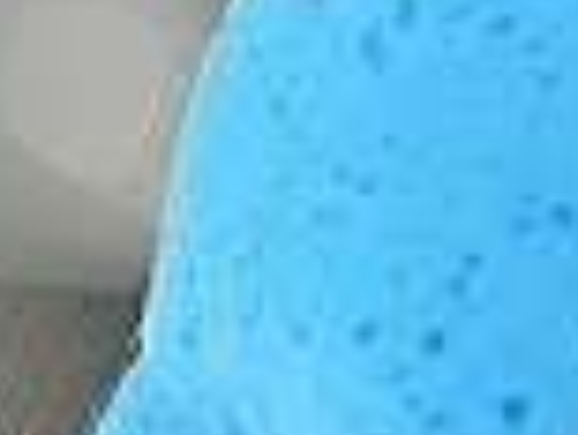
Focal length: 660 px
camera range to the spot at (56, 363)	886 millimetres
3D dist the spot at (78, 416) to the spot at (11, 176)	524 millimetres
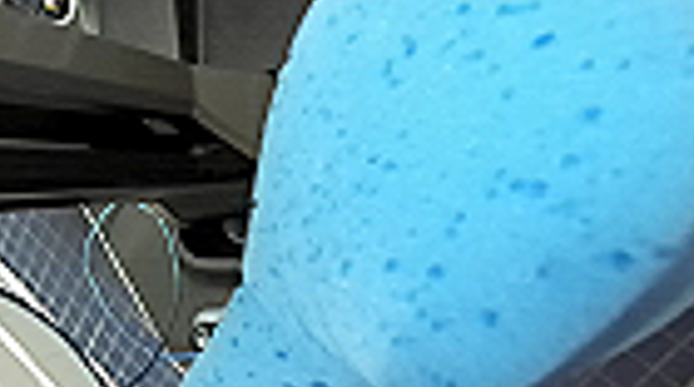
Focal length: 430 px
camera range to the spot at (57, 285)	1015 millimetres
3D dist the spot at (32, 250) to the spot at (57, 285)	110 millimetres
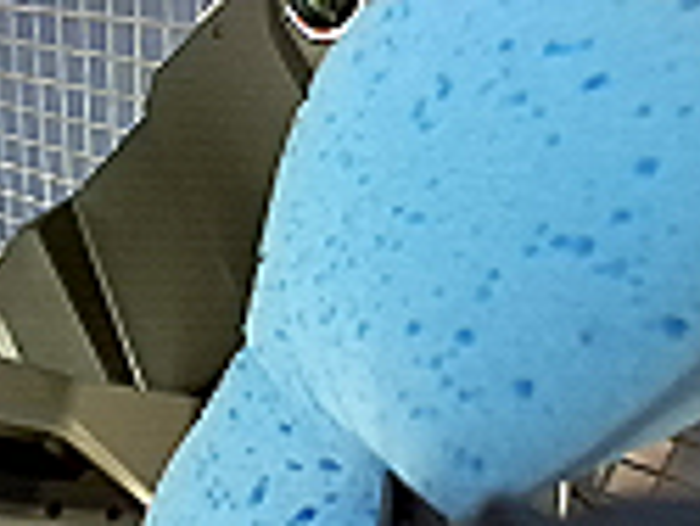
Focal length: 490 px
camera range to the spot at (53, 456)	274 millimetres
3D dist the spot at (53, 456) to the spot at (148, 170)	239 millimetres
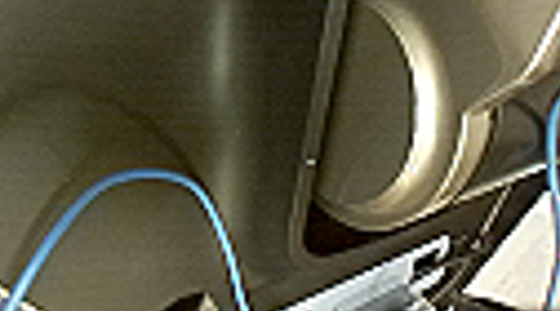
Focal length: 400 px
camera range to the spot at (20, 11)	133 millimetres
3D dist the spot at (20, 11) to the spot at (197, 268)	147 millimetres
